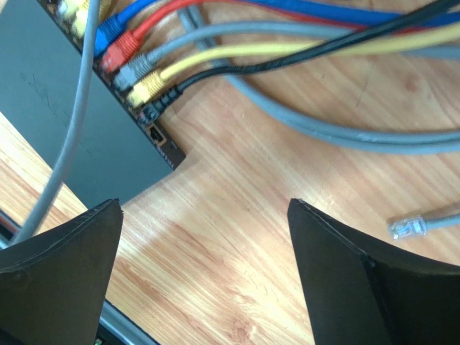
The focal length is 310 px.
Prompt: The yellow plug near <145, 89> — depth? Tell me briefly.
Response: It's roughly 20.8 centimetres from the lens.

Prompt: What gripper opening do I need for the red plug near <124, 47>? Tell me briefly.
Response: Around 1.5 centimetres across.

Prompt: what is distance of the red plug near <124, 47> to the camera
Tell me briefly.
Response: It's 19.9 centimetres away.

